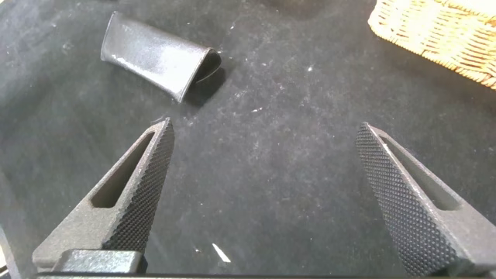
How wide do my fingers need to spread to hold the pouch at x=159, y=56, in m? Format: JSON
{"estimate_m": 0.061}

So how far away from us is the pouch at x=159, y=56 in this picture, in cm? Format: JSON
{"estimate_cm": 29.7}

